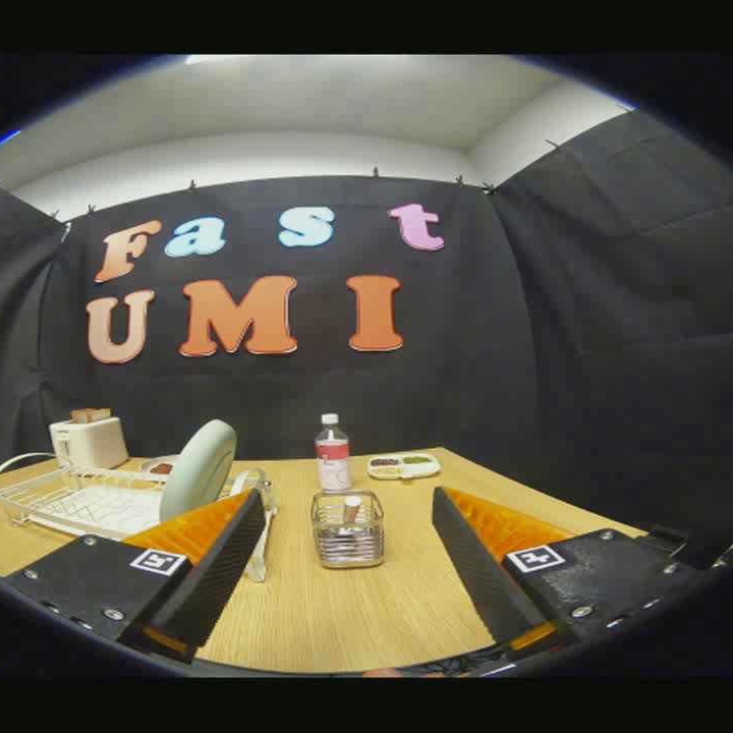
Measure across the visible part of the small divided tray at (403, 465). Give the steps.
Real span ≈ 16.5 cm
Edge pixels: (366, 469), (440, 464)
Apparent span = √((440 − 366)² + (469 − 464)²) = 74 px
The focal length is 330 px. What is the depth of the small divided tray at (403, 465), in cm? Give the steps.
Depth = focal length × real span ÷ apparent span = 330 × 16.5 ÷ 74 = 73.6 cm
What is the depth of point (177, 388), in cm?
89.7
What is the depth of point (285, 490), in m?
0.620
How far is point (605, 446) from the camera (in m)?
0.677
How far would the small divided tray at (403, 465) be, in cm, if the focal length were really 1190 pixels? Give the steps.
Depth = focal length × real span ÷ apparent span = 1190 × 16.5 ÷ 74 = 265.3 cm
